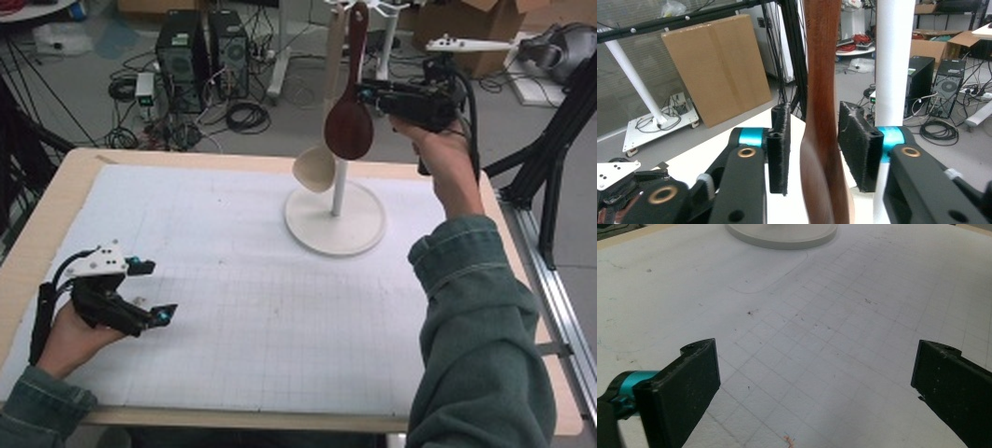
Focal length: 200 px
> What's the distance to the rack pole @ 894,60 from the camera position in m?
0.12
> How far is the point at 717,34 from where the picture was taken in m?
1.70
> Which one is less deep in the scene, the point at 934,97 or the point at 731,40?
point at 934,97
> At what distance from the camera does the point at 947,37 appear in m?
2.13
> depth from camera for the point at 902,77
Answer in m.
0.13
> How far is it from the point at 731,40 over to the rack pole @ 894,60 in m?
1.86
